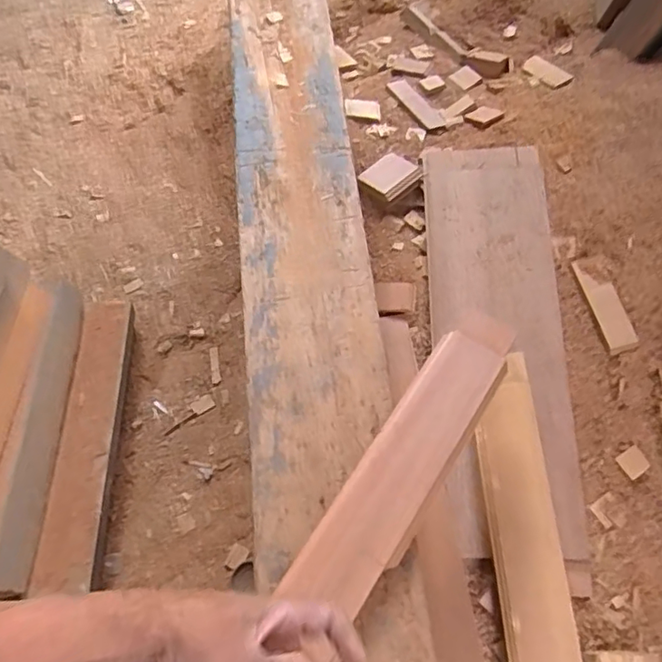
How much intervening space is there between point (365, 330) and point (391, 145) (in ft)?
1.745

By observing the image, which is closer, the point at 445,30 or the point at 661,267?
the point at 661,267

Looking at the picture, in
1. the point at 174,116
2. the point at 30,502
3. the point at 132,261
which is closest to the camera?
the point at 30,502

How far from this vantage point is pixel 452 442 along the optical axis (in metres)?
0.650

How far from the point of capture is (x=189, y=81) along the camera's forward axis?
78.40 inches

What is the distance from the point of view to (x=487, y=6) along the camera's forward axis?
1.373 metres

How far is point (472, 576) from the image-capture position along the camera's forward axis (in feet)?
2.657

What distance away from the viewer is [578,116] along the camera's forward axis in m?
1.083

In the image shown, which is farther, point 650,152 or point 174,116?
point 174,116

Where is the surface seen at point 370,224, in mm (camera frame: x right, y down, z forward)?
(72, -195, 1053)

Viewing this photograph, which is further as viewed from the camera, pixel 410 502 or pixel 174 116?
pixel 174 116

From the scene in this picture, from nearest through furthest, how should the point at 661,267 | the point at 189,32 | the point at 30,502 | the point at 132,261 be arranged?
the point at 661,267, the point at 30,502, the point at 132,261, the point at 189,32

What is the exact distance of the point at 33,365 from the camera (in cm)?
126.2

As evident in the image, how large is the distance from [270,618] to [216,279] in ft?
4.212

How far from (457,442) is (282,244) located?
370 mm

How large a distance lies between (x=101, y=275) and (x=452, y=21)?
1.137m

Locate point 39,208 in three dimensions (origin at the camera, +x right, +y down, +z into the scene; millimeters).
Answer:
(-891, -375, 1757)

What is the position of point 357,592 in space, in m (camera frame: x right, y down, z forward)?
(0.027, 0.259, 0.571)

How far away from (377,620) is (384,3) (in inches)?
62.41

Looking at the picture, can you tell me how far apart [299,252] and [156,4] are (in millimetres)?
2123

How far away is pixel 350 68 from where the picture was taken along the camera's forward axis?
1314 mm

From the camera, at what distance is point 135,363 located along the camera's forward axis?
1466 mm

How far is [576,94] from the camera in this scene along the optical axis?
3.778 feet
